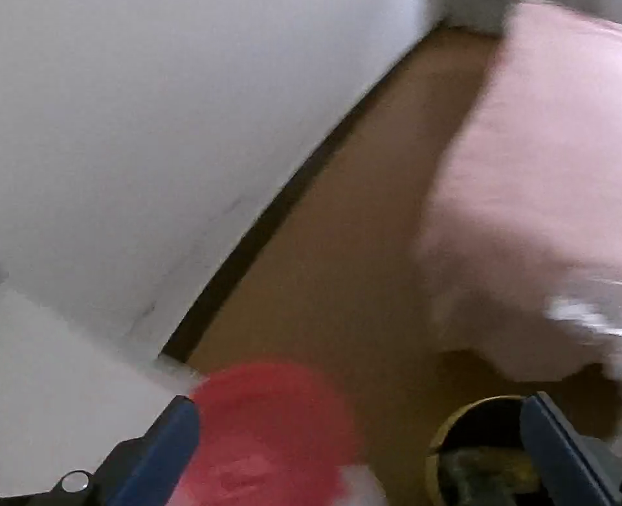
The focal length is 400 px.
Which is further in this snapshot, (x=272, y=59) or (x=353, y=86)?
(x=353, y=86)

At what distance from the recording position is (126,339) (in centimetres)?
75.6

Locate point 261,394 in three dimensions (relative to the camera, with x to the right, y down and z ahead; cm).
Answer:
(-2.3, 6.4, 17.2)

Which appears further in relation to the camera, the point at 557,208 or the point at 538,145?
the point at 538,145

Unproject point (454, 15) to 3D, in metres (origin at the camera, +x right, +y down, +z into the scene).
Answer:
(0.905, -1.636, 2.221)

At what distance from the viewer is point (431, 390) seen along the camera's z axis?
0.78 metres

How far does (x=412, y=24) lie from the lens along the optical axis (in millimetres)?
1770

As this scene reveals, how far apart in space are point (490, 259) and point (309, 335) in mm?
513

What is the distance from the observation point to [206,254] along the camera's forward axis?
93.6cm

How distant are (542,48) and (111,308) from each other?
1400 millimetres

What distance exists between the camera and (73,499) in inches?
2.27

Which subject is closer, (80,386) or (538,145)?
(80,386)

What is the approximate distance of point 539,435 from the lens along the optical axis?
3.28 inches

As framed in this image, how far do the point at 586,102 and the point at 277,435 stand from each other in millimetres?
1025

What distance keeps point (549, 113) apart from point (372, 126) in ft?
2.74

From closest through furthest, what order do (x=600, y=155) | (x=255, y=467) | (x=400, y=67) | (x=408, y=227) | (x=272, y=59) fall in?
(x=255, y=467), (x=600, y=155), (x=272, y=59), (x=408, y=227), (x=400, y=67)

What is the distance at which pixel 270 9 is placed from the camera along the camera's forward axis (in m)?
0.88

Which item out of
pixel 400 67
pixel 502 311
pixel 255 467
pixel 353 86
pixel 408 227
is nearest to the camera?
pixel 255 467

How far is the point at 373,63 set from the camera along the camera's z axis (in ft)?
4.91

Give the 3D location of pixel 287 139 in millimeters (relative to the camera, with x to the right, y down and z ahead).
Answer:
(-73, -327, 1120)

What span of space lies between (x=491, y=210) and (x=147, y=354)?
0.74 meters

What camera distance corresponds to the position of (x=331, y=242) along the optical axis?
1.11m

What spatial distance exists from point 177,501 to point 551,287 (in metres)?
0.51
